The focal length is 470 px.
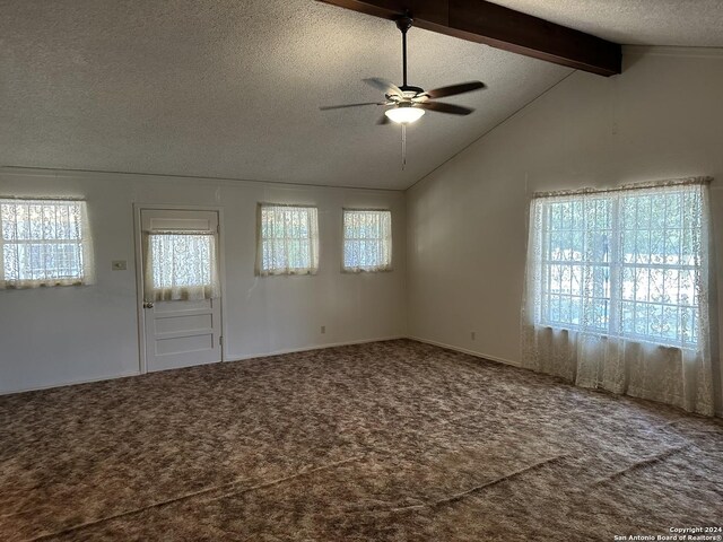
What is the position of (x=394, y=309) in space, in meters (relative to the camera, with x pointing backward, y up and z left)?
(-7.43, -0.62, -0.53)

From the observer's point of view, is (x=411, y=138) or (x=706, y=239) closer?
(x=706, y=239)

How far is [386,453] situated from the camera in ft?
10.9

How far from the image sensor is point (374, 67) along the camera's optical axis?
4.12m

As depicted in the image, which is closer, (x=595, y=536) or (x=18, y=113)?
(x=595, y=536)

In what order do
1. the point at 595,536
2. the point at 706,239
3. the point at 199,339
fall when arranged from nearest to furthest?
the point at 595,536, the point at 706,239, the point at 199,339

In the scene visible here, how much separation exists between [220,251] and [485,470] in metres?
4.21

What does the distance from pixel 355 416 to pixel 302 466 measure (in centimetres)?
101

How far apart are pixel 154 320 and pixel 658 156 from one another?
5.64m

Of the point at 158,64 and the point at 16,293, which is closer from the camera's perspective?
the point at 158,64

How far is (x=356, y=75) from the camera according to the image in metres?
4.18

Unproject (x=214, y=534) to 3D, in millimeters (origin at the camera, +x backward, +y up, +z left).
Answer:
(-2391, -1355, 757)

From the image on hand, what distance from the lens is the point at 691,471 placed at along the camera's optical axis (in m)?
2.99

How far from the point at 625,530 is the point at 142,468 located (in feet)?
9.63

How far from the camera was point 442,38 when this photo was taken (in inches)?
155

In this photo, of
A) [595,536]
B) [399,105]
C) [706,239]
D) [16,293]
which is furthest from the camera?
[16,293]

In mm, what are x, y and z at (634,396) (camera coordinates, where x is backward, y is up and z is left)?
(-4441, -1202, -2604)

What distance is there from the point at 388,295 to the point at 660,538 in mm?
5227

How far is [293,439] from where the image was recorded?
358 cm

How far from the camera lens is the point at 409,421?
12.9 feet

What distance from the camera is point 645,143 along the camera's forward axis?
435cm

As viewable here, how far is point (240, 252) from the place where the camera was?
20.0 feet

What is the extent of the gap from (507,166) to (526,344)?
215 centimetres
